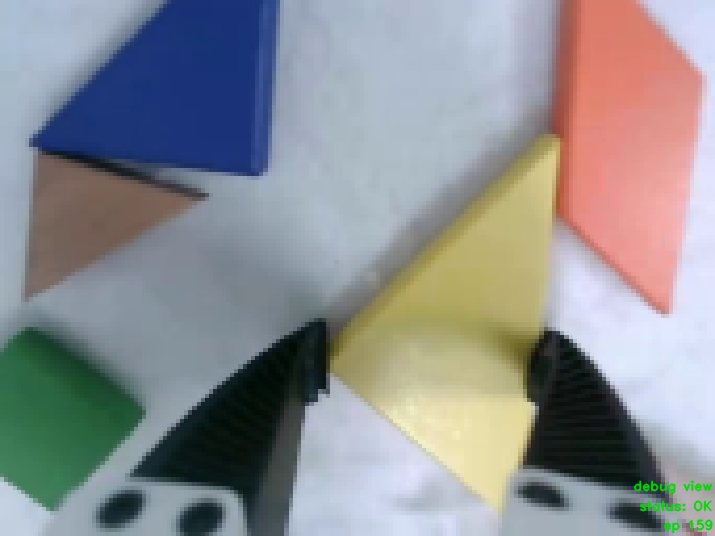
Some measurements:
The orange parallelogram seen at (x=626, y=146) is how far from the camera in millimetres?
104 mm
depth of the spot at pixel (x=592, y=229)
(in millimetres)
109 mm
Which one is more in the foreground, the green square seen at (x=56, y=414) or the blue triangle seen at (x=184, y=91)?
the blue triangle
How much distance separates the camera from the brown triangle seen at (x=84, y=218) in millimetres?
105 mm
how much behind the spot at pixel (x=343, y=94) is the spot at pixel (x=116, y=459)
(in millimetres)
33 mm
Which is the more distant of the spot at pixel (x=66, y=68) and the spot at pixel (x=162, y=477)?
the spot at pixel (x=66, y=68)
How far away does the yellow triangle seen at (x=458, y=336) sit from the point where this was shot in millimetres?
119 mm
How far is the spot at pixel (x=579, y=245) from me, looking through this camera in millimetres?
116 mm
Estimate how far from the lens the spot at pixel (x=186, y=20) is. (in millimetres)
92 mm
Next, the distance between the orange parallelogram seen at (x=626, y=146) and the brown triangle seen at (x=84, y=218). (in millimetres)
113 mm
